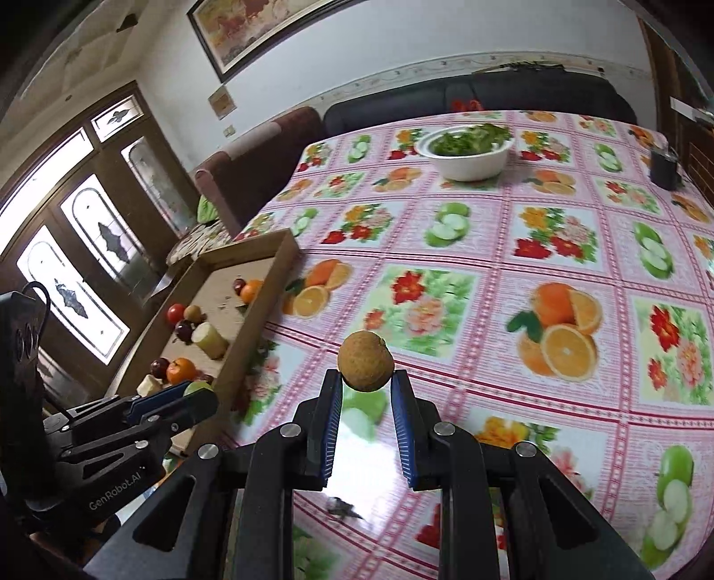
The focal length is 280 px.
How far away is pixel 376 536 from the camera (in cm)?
12.1

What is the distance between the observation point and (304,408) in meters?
0.092

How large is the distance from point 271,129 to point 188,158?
2100 mm

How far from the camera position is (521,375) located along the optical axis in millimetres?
161

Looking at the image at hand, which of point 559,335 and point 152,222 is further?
point 152,222

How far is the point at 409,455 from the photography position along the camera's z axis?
68 millimetres

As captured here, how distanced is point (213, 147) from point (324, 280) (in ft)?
9.930

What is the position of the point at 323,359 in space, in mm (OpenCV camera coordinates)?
(-35, 45, 233)

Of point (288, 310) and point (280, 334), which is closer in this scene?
point (280, 334)

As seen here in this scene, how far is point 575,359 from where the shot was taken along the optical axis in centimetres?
14.9

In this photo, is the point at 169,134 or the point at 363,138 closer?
the point at 363,138

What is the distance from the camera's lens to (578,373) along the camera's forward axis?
0.142m

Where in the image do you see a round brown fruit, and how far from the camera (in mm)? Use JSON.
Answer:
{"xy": [366, 365], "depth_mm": 112}

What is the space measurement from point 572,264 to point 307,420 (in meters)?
0.252

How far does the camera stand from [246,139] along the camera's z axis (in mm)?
1261

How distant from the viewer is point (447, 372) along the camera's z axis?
0.607ft

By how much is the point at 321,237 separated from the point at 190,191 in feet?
11.295

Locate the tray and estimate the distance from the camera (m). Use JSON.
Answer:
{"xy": [250, 321], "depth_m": 0.259}

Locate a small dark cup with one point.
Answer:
(665, 167)

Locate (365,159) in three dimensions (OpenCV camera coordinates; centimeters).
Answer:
(0.3, -29.9, 50.2)
